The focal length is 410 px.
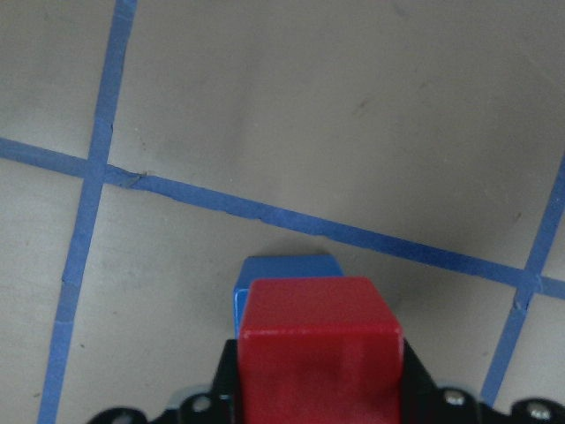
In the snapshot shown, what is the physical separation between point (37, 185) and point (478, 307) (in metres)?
0.24

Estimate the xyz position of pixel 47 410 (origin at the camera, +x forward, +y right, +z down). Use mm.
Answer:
(228, -133, 111)

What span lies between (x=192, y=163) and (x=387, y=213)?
0.344 feet

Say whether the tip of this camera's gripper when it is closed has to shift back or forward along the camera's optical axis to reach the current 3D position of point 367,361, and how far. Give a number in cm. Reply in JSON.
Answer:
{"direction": "back", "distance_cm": 2.7}

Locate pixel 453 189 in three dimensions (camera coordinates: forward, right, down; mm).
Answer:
(214, 88, -12)

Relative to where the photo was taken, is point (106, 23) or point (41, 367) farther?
point (41, 367)

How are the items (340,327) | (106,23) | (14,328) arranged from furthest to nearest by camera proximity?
1. (14,328)
2. (106,23)
3. (340,327)

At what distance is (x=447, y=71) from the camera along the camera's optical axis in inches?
8.10

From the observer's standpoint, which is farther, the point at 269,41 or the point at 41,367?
the point at 41,367

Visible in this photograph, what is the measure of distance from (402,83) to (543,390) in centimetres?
19.0

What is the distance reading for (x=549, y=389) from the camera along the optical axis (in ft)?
0.76

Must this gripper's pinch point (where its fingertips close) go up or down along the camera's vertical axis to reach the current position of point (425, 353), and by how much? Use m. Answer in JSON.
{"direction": "down", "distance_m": 0.021}

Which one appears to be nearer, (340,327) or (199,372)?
(340,327)

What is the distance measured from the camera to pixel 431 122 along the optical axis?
0.21 metres

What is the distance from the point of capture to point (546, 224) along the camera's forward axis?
0.716 feet

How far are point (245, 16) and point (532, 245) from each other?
7.50 inches

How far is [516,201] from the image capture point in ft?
0.71

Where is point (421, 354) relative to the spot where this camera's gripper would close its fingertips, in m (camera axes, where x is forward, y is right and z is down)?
(0.068, 0.064, 0.021)

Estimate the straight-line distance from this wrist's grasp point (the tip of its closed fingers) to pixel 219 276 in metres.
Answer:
0.08

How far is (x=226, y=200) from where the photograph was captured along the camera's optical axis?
0.699 feet

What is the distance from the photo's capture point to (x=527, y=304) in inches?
8.84

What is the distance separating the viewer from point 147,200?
0.21 m

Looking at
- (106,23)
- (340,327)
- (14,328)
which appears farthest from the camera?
(14,328)

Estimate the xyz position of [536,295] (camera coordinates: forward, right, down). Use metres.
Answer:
(0.224, 0.138, 0.046)

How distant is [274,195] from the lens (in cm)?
21.3

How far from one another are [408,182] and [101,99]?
161 mm

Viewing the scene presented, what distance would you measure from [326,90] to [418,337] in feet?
0.47
